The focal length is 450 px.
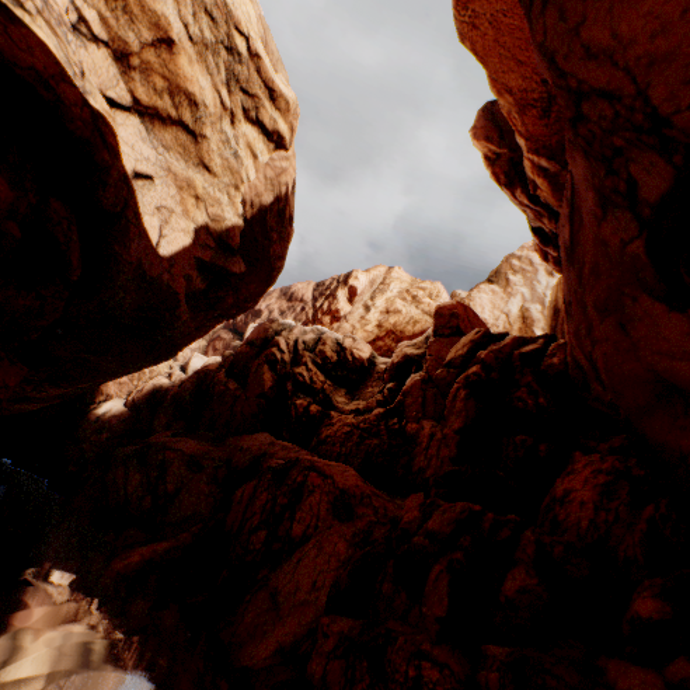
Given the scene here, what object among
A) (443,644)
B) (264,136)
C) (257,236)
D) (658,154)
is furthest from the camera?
(257,236)

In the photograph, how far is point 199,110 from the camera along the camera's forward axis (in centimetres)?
1689

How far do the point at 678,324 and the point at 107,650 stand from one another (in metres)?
17.8

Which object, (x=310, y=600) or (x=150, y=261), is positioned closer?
(x=150, y=261)

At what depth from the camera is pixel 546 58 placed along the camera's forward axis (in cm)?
574

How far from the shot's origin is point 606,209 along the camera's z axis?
753 cm

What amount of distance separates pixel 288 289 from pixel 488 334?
22446 millimetres

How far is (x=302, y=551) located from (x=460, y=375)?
13241mm

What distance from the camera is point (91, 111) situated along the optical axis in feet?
33.7

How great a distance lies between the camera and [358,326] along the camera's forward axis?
40.4m

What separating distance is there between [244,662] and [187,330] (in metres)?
13.4

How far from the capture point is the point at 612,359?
9893mm

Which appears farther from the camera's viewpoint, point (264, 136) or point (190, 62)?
point (264, 136)

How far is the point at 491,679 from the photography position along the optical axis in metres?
10.3

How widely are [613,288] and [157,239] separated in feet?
45.0

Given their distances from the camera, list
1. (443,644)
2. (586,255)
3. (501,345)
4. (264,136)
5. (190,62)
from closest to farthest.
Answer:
(586,255) < (443,644) < (190,62) < (264,136) < (501,345)

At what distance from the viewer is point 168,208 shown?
54.8 feet

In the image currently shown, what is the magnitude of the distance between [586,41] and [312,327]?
110ft

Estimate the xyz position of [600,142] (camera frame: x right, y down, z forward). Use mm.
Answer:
(3207, -2513, 6030)

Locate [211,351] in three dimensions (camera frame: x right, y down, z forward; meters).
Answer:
(-13.32, 0.77, 44.10)

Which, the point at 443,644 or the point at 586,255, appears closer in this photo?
the point at 586,255

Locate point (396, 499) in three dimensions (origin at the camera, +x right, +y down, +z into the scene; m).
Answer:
(2.55, 7.83, 21.99)

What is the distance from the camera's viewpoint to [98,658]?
13014 mm
